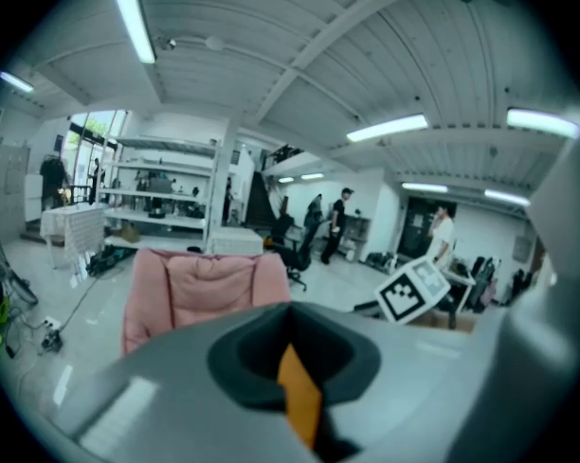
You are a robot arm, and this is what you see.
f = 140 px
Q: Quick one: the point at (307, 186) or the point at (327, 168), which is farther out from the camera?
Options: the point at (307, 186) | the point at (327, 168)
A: the point at (307, 186)
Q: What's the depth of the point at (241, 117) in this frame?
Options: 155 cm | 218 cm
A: 218 cm
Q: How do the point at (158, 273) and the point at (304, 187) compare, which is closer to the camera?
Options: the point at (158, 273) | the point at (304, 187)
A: the point at (158, 273)
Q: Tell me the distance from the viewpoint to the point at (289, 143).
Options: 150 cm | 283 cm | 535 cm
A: 283 cm
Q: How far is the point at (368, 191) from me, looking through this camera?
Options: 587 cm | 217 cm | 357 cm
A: 357 cm
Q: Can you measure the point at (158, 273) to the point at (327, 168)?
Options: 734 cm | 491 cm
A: 491 cm
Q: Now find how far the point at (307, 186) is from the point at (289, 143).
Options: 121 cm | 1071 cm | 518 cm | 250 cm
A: 250 cm
